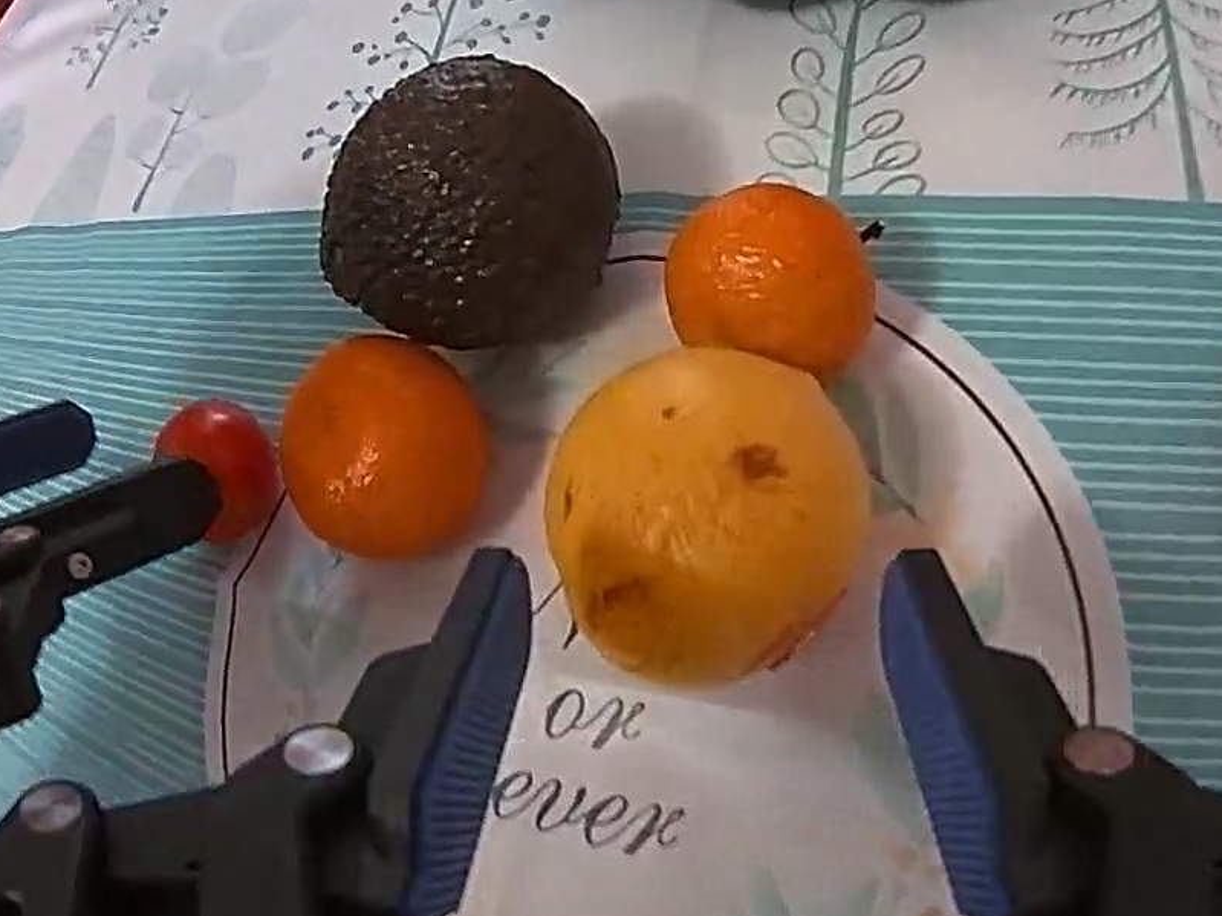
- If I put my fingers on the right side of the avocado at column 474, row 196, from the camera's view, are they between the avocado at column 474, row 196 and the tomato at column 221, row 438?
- no
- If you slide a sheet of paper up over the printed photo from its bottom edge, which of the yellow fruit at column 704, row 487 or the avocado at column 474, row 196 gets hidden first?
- the yellow fruit
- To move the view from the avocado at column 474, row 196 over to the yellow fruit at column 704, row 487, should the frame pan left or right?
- right
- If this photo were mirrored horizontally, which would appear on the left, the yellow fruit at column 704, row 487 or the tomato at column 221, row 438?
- the yellow fruit
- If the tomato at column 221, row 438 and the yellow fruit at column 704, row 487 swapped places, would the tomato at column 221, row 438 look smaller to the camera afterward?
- no
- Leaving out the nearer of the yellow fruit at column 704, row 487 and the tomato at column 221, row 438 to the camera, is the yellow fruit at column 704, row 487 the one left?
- no
